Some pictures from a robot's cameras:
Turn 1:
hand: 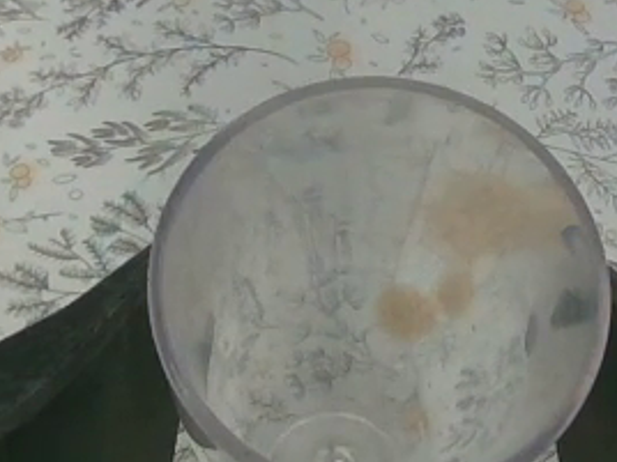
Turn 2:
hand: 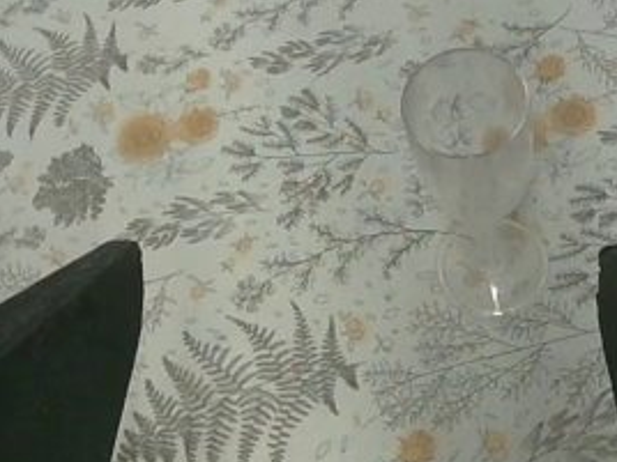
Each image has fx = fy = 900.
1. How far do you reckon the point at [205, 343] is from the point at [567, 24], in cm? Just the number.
32.5
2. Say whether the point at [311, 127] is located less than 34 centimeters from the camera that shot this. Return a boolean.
False
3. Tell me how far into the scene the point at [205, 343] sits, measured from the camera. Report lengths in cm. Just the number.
58.6
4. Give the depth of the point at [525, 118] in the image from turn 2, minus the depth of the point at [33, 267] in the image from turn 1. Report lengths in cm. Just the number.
-8.1
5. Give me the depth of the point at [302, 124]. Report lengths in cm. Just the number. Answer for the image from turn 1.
11.7
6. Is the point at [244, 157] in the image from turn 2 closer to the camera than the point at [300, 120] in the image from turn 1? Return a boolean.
False
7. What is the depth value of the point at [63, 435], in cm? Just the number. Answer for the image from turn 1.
9.4
